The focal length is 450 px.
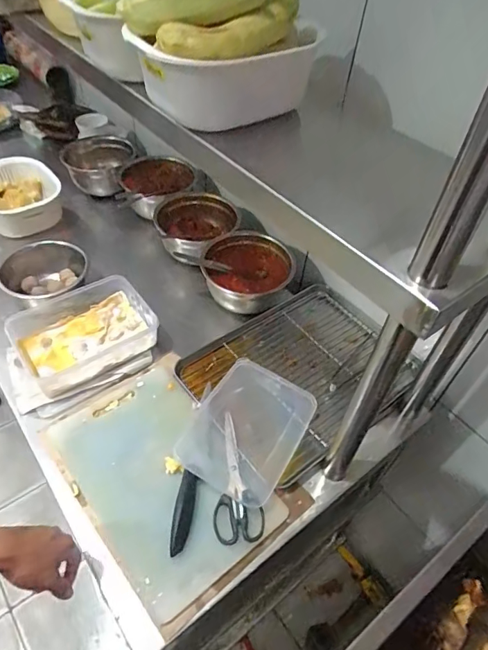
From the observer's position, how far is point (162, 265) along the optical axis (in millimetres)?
1201

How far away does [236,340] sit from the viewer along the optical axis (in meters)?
0.891

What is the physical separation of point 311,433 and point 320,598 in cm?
83.9

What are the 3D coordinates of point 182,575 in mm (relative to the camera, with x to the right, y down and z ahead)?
(-84, 341, 610)

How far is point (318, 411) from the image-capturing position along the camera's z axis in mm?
818

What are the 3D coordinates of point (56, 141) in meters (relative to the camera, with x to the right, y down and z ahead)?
(-0.608, -0.597, 1.453)

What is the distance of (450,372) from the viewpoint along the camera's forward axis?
0.829 metres

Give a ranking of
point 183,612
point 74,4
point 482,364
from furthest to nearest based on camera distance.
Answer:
point 482,364
point 74,4
point 183,612

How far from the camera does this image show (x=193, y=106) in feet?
2.003

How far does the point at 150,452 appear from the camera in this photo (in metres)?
0.725

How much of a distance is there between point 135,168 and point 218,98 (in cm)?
61.6

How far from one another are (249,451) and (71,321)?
433 mm

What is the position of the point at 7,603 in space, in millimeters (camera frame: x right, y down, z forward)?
(-668, 788, 1268)

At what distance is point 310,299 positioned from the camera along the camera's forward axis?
989 millimetres

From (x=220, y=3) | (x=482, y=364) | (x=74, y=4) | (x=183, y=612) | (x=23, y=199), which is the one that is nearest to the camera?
(x=220, y=3)

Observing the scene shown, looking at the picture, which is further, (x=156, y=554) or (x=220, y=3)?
(x=156, y=554)

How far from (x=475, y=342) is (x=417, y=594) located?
408mm

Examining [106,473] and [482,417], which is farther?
[482,417]

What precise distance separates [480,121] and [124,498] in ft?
2.140

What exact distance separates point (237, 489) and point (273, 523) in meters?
0.071

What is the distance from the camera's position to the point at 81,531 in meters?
0.656

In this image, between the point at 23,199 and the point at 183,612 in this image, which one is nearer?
the point at 183,612

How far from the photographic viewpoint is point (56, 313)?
86.9 centimetres
